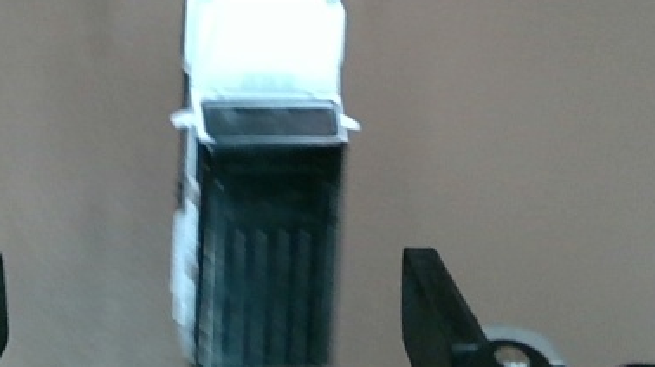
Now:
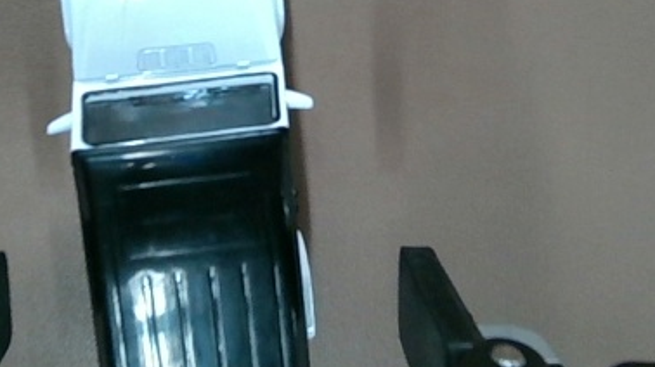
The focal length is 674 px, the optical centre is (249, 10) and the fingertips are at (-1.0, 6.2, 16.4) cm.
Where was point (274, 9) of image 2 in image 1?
[338, 56]
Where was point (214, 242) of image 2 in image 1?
[288, 217]
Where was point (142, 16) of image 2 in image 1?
[247, 50]
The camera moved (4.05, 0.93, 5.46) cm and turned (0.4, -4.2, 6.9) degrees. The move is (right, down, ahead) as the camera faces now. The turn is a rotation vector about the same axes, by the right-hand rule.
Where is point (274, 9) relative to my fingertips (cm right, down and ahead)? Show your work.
Match in image 1: (338, 56)
Lens distortion: small
Without the rotation = (338, 56) rotated by (-0.4, 4.2, -6.9) degrees = (394, 47)
Disparity in x = 394 - 274 = 120 px
Pixels from centre = 394 - 249 = 145 px
Depth = (focal length * move right - pixels from centre * move ahead) / disparity = (674 * 4.05 - 145 * 5.46) / 120 = (2729.7 - 791.7) / 120 = 1938 / 120 = 16.1 cm
Right of the camera = (x - centre x) * depth / focal length = (274 - 249) * 16.1 / 674 = 0.6 cm
Down from the camera = (y - centre y) * depth / focal length = (9 - 10) * 16.1 / 674 = 0.0 cm
Offset = (right, down, depth) - fingertips = (0.6, 0.0, 16.1) - (-1.0, 6.2, 16.4) = (1.6, -6.2, -0.3) cm
Between the fingers? no
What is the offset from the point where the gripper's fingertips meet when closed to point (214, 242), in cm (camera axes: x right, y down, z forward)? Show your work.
Match in image 1: (288, 217)
Lens distortion: small
Without the rotation = (288, 217) rotated by (-0.4, 4.2, -6.9) degrees = (363, 215)
Disparity in x = 363 - 214 = 149 px
Pixels from centre = 363 - 249 = 114 px
Depth = (focal length * move right - pixels from centre * move ahead) / disparity = (674 * 4.05 - 114 * 5.46) / 149 = (2729.7 - 622.44) / 149 = 2107.26 / 149 = 14.1 cm
Right of the camera = (x - centre x) * depth / focal length = (214 - 249) * 14.1 / 674 = -0.7 cm
Down from the camera = (y - centre y) * depth / focal length = (242 - 10) * 14.1 / 674 = 4.9 cm
Offset = (right, down, depth) - fingertips = (-0.7, 4.9, 14.1) - (-1.0, 6.2, 16.4) = (0.3, -1.3, -2.3) cm
Between the fingers? maybe
